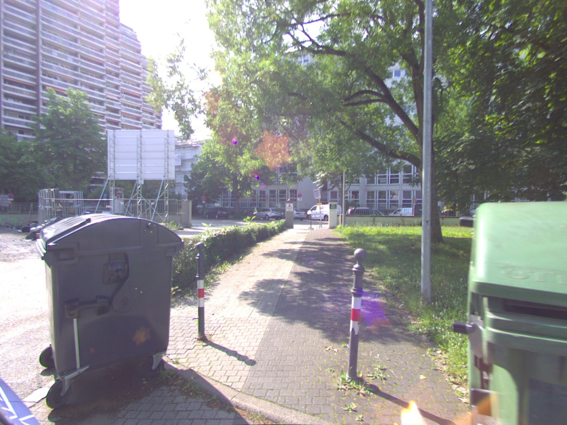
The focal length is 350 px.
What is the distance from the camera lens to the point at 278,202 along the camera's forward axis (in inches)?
2194

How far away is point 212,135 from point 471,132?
49.2 ft

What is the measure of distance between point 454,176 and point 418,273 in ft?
12.6

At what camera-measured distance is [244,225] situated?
45150 millimetres

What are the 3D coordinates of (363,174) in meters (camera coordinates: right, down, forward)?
(4.28, -1.96, 18.92)

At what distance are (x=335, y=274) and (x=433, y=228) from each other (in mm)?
18032

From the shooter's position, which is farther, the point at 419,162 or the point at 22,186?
the point at 22,186

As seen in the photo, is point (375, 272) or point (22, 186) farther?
point (22, 186)

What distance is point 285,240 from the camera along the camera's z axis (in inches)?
678

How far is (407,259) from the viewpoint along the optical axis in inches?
399

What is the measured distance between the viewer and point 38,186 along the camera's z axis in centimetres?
5093

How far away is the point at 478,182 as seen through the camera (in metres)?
15.5

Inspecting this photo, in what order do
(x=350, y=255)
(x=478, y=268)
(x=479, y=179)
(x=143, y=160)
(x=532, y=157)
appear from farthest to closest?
(x=143, y=160)
(x=479, y=179)
(x=532, y=157)
(x=350, y=255)
(x=478, y=268)

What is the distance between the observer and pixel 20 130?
2487 inches

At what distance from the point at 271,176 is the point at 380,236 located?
895 cm

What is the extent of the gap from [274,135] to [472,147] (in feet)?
35.7

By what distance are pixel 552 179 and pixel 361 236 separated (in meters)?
9.56

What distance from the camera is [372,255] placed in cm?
1171

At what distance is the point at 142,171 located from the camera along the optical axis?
24665 mm

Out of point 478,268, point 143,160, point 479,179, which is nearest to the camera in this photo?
point 478,268

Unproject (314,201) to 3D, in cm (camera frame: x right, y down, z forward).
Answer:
(484, -164, 5459)

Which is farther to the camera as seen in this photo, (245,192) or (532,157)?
(245,192)

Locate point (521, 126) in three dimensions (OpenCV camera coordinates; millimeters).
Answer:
(10606, -3705, 15914)
